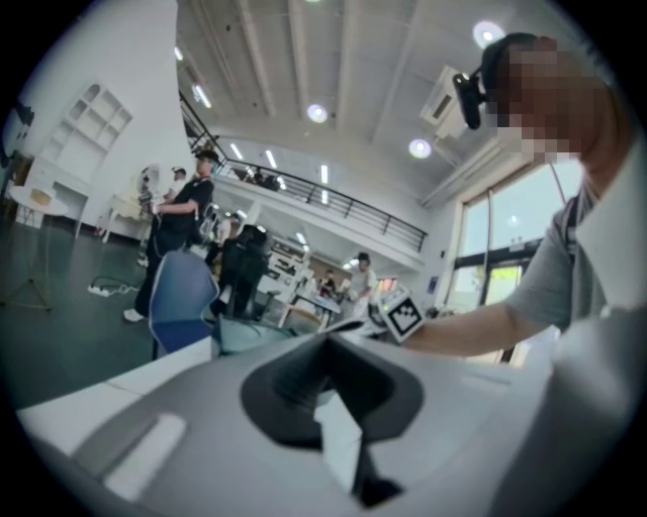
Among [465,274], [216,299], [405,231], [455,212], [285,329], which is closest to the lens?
[285,329]

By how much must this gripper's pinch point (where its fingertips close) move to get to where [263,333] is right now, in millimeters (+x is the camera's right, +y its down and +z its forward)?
(-177, 157, 265)

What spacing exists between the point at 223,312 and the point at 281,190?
469.5cm

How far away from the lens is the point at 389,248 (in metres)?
3.979

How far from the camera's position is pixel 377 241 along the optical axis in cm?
399.4

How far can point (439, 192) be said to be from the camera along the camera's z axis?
3.547 meters

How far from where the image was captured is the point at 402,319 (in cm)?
22.5

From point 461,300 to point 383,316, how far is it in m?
3.578

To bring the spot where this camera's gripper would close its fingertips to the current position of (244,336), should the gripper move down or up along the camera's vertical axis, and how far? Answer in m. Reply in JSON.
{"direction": "down", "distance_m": 0.137}

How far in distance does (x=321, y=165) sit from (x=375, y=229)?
376.0 centimetres

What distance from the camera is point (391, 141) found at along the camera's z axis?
12.910 feet

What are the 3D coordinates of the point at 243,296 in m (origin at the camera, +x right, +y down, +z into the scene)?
(-0.695, 0.334, 1.183)

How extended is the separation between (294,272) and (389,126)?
5137mm

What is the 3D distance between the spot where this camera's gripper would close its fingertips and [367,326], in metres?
0.187

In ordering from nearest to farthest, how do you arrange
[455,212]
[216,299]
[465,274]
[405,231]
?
[216,299]
[465,274]
[455,212]
[405,231]

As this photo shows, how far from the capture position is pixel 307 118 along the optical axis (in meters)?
4.532

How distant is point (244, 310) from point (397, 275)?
527.0cm

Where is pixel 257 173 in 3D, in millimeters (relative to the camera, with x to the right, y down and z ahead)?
(-2518, -3140, 4982)

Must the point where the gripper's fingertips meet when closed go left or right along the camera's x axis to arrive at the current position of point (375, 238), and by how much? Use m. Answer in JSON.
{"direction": "right", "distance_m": 1.351}

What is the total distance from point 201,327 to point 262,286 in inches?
153.57

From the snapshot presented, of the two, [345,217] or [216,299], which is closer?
[216,299]

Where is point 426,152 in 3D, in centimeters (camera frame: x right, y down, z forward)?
(245.9, -254.6, 287.2)

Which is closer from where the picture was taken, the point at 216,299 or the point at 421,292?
the point at 216,299

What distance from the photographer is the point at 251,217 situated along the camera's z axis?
408.3 cm

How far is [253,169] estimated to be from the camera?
502.5 centimetres

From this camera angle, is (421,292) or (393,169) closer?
(421,292)

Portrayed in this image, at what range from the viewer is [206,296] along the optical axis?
830 mm
